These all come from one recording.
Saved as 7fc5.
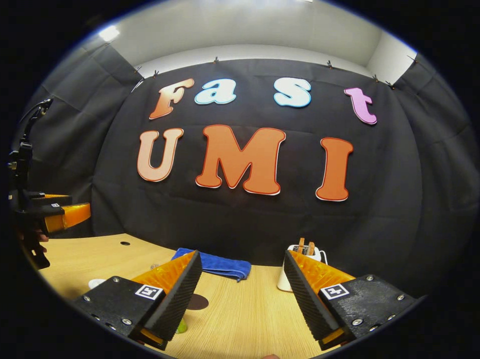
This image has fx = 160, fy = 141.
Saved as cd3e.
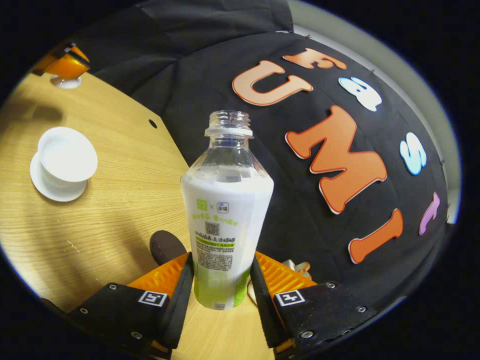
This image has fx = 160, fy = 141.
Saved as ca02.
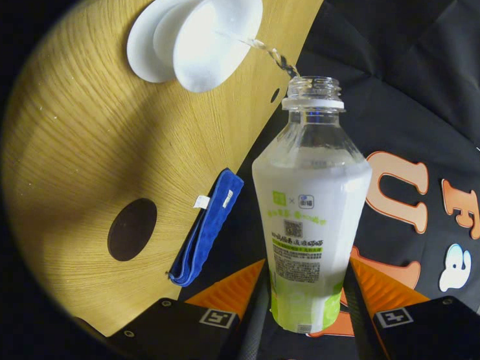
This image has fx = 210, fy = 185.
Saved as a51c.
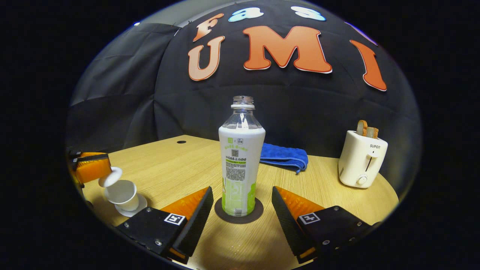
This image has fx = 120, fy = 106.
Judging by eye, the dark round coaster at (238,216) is 158 mm from the camera.
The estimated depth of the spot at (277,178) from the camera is 278 mm.
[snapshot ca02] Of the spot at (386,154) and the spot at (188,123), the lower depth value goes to the spot at (188,123).
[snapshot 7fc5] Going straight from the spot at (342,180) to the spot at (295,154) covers 228 mm.
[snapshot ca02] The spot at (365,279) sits 90 mm from the camera.
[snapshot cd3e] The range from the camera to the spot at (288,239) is 494 mm.
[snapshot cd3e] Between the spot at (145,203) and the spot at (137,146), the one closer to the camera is the spot at (145,203).
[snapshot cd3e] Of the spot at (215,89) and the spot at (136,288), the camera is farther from the spot at (215,89).
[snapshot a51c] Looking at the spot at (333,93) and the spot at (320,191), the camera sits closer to the spot at (320,191).
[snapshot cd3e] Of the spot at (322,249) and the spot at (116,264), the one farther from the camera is the spot at (322,249).
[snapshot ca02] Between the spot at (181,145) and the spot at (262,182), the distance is 194 mm.
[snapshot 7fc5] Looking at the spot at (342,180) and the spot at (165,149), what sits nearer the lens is the spot at (342,180).
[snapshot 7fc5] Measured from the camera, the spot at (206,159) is 637 mm away.
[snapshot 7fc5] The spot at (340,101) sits 571 mm from the camera.
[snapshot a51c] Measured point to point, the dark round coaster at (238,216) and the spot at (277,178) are 158 mm apart.
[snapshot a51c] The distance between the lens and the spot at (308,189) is 223 mm.
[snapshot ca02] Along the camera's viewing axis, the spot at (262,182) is 88 mm out.
